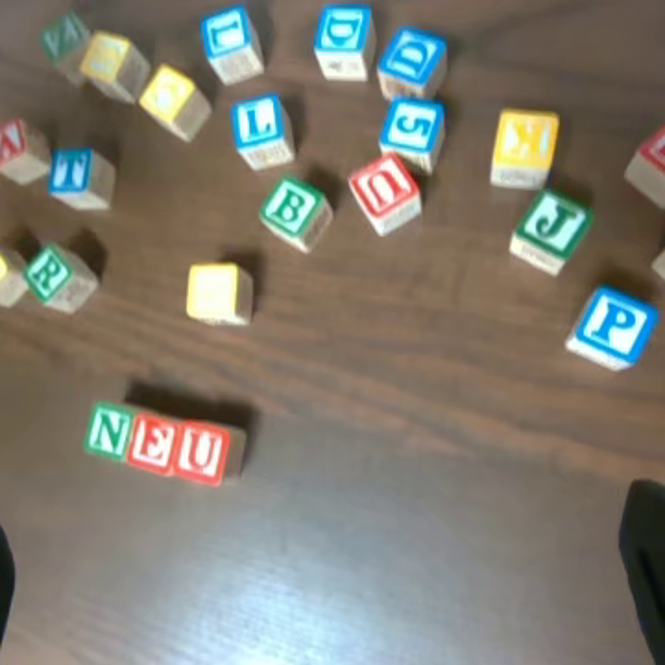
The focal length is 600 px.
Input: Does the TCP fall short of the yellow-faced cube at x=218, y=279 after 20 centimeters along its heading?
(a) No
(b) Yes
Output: (b) Yes
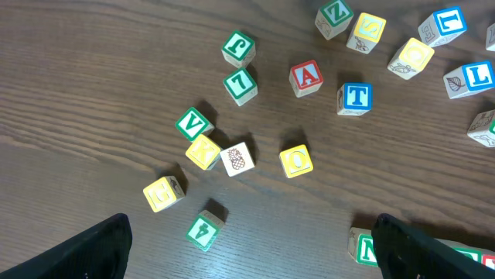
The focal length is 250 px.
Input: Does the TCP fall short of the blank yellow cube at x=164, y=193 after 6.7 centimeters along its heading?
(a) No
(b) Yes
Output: (b) Yes
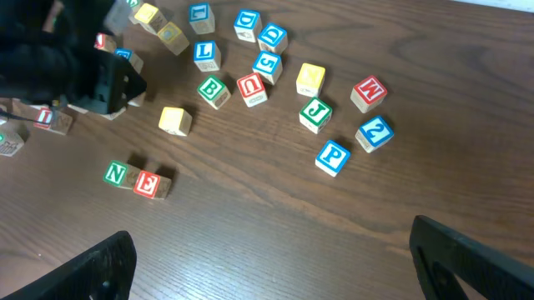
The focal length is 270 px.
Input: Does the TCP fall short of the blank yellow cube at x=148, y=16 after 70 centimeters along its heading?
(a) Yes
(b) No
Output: (b) No
